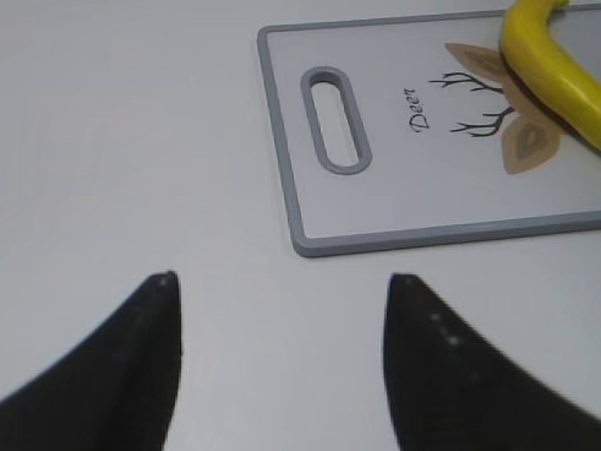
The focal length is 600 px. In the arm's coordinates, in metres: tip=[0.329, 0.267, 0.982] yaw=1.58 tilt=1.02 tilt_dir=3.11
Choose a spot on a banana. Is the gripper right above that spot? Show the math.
Banana: at (544, 66)
Spot straight below the gripper: below the image
Error right in the image ≈ 0.211 m
Error up in the image ≈ 0.283 m
Image right, in the arm's axes = (cos(yaw), sin(yaw)) = (cos(1.58), sin(1.58)) = (-0.009, 1.000)
Image up, in the arm's axes = (-sin(yaw), cos(yaw)) = (-1.000, -0.009)
Move = error right × image right + error up × image up = 0.211 × (-0.009, 1.000) + 0.283 × (-1.000, -0.009) = (-0.285, 0.208) m
New position = tip + move = (0.329, 0.267) + (-0.285, 0.208) = (0.044, 0.475) m
Length of the move = √((-0.285)² + 0.208²) = 0.353 m
Lined up (within 0.02 m)? 0.353 ≥ 0.02, so no
